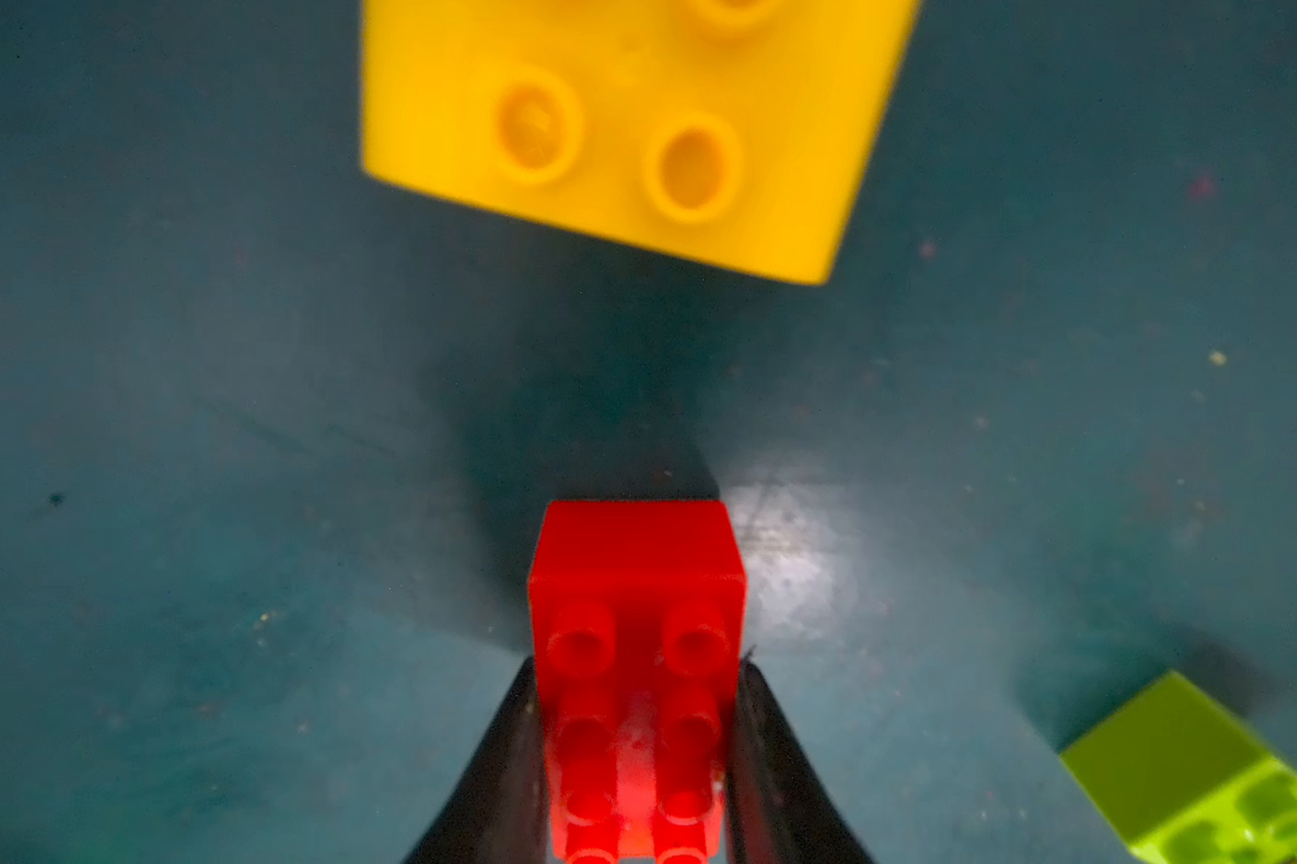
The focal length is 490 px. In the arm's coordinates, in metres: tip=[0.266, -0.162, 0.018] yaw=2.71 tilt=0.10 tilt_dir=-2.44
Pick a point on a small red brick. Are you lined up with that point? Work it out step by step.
Small red brick: pixel (636, 567)
Spot straight below the gripper: (643, 690)
Error right in the image ≈ -0.001 m
Error up in the image ≈ 0.035 m
Image right, in the arm's axes = (cos(yaw), sin(yaw)) = (cos(2.71), sin(2.71)) = (-0.908, 0.418)
Image up, in the arm's axes = (-sin(yaw), cos(yaw)) = (-0.418, -0.908)
Move = error right × image right + error up × image up = -0.001 × (-0.908, 0.418) + 0.035 × (-0.418, -0.908) = (-0.014, -0.032) m
Goal = tip + move = (0.266, -0.162) + (-0.014, -0.032) = (0.252, -0.194) m
Length of the move = √((-0.014)² + (-0.032)²) = 0.035 m
Lined up (within 0.02 m)? 0.035 ≥ 0.02, so no
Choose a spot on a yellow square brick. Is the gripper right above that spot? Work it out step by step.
Yellow square brick: pixel (633, 122)
Spot straight below the gripper: (643, 690)
Error right in the image ≈ 0.000 m
Error up in the image ≈ 0.089 m
Image right, in the arm's axes = (cos(yaw), sin(yaw)) = (cos(2.71), sin(2.71)) = (-0.908, 0.418)
Image up, in the arm's axes = (-sin(yaw), cos(yaw)) = (-0.418, -0.908)
Move = error right × image right + error up × image up = 0.000 × (-0.908, 0.418) + 0.089 × (-0.418, -0.908) = (-0.037, -0.081) m
Goal = tip + move = (0.266, -0.162) + (-0.037, -0.081) = (0.229, -0.243) m
Length of the move = √((-0.037)² + (-0.081)²) = 0.089 m
Lined up (within 0.02 m)? 0.089 ≥ 0.02, so no
